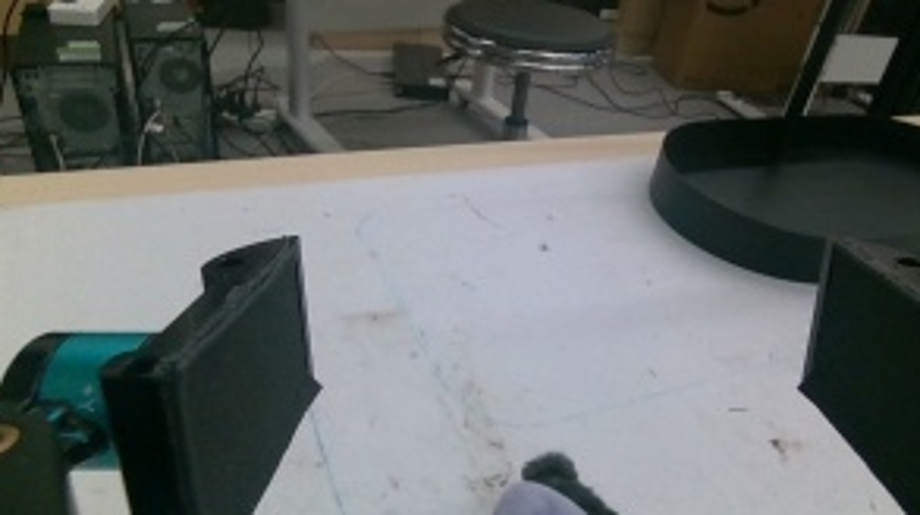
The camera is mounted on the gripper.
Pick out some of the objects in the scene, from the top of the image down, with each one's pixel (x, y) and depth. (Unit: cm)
1. computer tower: [164, 42], 140.3 cm
2. computer tower: [70, 86], 122.2 cm

